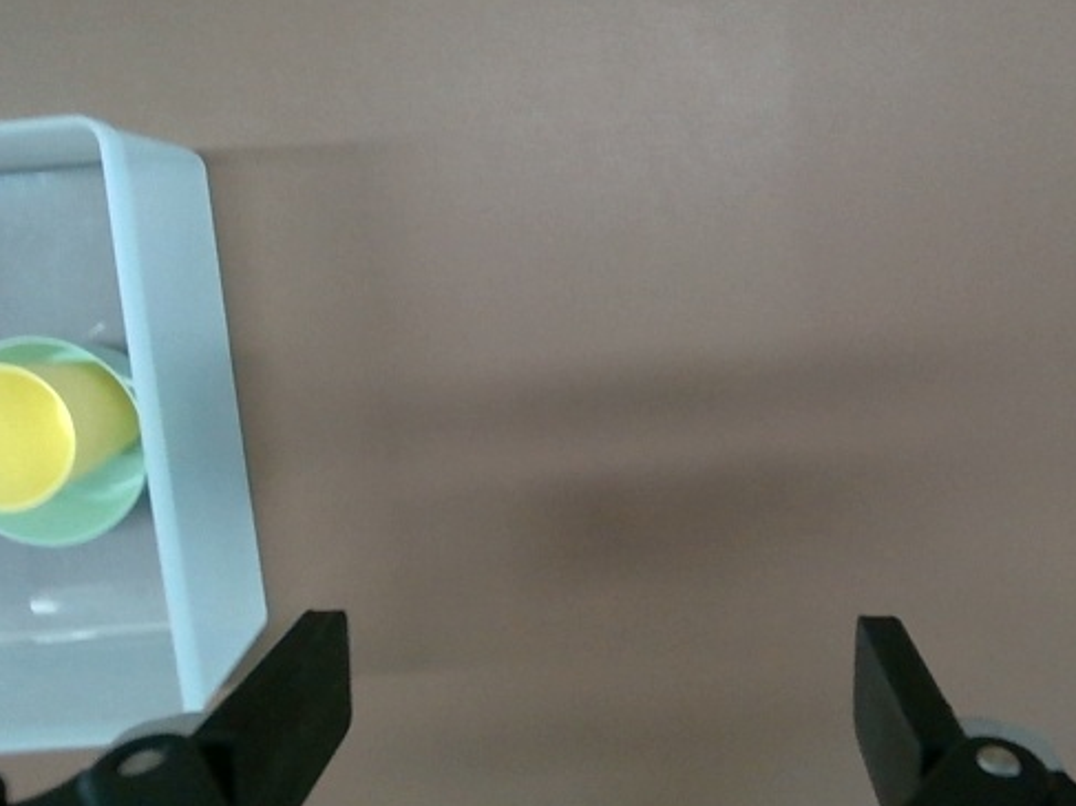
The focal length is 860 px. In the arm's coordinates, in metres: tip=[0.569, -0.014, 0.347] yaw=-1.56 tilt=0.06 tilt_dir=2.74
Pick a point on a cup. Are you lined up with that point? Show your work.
Cup: at (14, 436)
Spot straight below the gripper: (658, 324)
Gap right in the picture ~ -0.338 m
Gap up in the picture ~ -0.042 m
Picture right, in the arm's axes = (cos(yaw), sin(yaw)) = (cos(-1.56), sin(-1.56)) = (0.011, -1.000)
Picture up, in the arm's axes = (-sin(yaw), cos(yaw)) = (1.000, 0.011)
Move = gap right * picture right + gap up * picture up = -0.338 * (0.011, -1.000) + (-0.042) * (1.000, 0.011) = (-0.046, 0.338) m
Goal = tip + move = (0.569, -0.014) + (-0.046, 0.338) = (0.523, 0.324) m
Length of the move = sqrt((-0.046)**2 + 0.338**2) = 0.341 m
Lined up (within 0.02 m)? 0.341 >= 0.02, so no
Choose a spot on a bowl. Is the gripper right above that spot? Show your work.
Bowl: at (85, 513)
Spot straight below the gripper: (658, 324)
Gap right in the picture ~ -0.324 m
Gap up in the picture ~ -0.096 m
Picture right, in the arm's axes = (cos(yaw), sin(yaw)) = (cos(-1.56), sin(-1.56)) = (0.011, -1.000)
Picture up, in the arm's axes = (-sin(yaw), cos(yaw)) = (1.000, 0.011)
Move = gap right * picture right + gap up * picture up = -0.324 * (0.011, -1.000) + (-0.096) * (1.000, 0.011) = (-0.100, 0.323) m
Goal = tip + move = (0.569, -0.014) + (-0.100, 0.323) = (0.469, 0.309) m
Length of the move = sqrt((-0.100)**2 + 0.323**2) = 0.338 m
Lined up (within 0.02 m)? 0.338 >= 0.02, so no
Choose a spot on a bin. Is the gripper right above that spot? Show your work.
Bin: at (180, 387)
Spot straight below the gripper: (658, 324)
Gap right in the picture ~ -0.256 m
Gap up in the picture ~ -0.020 m
Picture right, in the arm's axes = (cos(yaw), sin(yaw)) = (cos(-1.56), sin(-1.56)) = (0.011, -1.000)
Picture up, in the arm's axes = (-sin(yaw), cos(yaw)) = (1.000, 0.011)
Move = gap right * picture right + gap up * picture up = -0.256 * (0.011, -1.000) + (-0.020) * (1.000, 0.011) = (-0.023, 0.256) m
Goal = tip + move = (0.569, -0.014) + (-0.023, 0.256) = (0.546, 0.242) m
Length of the move = sqrt((-0.023)**2 + 0.256**2) = 0.257 m
Lined up (within 0.02 m)? 0.257 >= 0.02, so no
